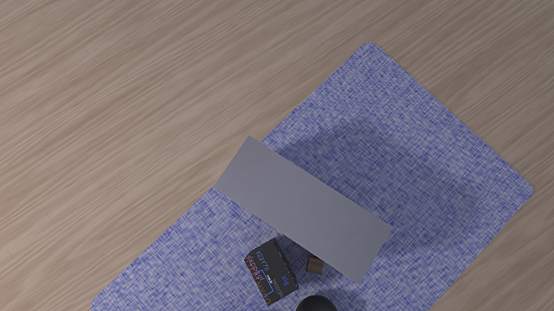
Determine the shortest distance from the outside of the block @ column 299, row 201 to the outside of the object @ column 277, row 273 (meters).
0.02 m
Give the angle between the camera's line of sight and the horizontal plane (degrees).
80°
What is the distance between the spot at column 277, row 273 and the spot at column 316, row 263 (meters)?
0.10 m
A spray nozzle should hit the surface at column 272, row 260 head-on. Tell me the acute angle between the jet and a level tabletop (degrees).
90°
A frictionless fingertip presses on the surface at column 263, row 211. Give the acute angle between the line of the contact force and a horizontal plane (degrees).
90°
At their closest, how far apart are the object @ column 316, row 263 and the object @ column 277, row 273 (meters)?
0.02 m
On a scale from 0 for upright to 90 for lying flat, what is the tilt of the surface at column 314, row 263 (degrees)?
89°
